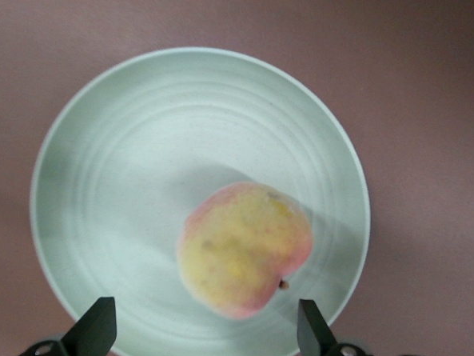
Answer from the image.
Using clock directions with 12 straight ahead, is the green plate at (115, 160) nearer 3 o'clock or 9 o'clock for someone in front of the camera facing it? 3 o'clock
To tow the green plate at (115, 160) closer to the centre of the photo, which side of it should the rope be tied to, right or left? right
